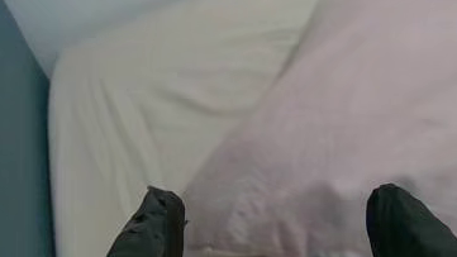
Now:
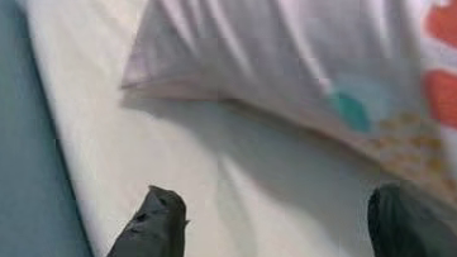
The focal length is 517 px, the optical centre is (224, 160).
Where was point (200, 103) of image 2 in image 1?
hidden
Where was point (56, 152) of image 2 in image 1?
[50, 242]
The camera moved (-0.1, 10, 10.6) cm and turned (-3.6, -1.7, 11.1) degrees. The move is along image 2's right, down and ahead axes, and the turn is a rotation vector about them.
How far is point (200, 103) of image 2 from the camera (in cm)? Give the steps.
In image 1: hidden, so can't triangulate
Depth ~ 45.1 cm
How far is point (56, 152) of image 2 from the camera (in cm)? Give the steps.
In image 1: (50, 242)
Lens distortion: small
With the camera's turn undone = (50, 242) rotated by (3.6, 1.7, -11.1) degrees = (84, 238)
Disparity in y = 238 - 152 = 86 px
Pixels from centre = 238 - 160 = 78 px
Depth = (focal length * move down - pixels from centre * move ahead) / disparity = (517 * 10 - 78 * 10.6) / 86 = (5170 - 826.8) / 86 = 4343.2 / 86 = 50.5 cm
